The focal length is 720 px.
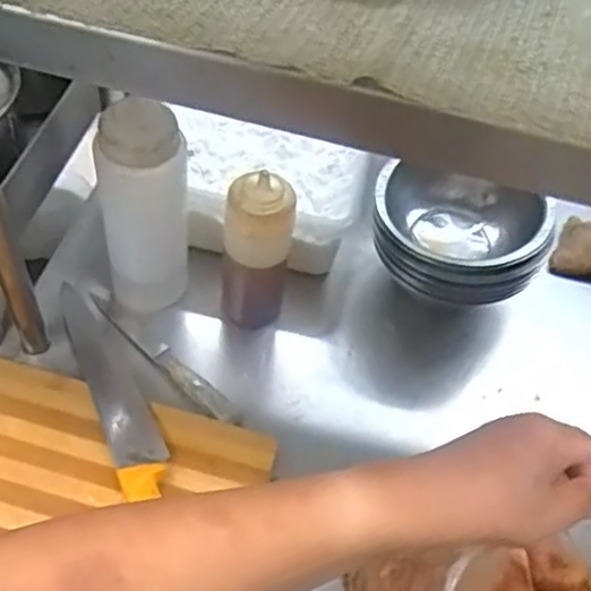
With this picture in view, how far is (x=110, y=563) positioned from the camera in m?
0.336

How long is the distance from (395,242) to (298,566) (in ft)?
1.317

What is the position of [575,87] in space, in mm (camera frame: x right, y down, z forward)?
(140, -103, 366)

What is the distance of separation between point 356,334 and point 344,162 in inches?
7.81

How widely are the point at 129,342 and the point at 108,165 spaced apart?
0.195 meters

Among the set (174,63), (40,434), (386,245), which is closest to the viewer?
(174,63)

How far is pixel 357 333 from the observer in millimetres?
789

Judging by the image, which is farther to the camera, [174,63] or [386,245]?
[386,245]

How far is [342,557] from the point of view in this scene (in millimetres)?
361

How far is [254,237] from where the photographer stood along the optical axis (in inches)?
25.38

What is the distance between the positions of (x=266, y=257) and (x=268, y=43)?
0.309m

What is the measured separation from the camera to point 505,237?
744 mm

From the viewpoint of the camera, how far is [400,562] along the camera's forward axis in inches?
22.78

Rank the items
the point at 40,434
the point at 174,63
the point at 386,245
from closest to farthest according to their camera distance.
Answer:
the point at 174,63 < the point at 40,434 < the point at 386,245

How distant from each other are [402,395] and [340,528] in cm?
44.8

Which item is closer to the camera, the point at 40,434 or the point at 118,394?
the point at 40,434

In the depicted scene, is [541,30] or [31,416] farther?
[31,416]

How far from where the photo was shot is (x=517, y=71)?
0.370 m

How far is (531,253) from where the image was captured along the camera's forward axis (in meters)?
0.685

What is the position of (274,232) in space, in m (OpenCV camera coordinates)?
(-0.019, -0.055, 0.639)

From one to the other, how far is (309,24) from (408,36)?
0.051 meters

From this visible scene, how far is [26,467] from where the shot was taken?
62.1 centimetres

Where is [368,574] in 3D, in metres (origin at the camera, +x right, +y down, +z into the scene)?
(0.060, 0.230, 0.593)
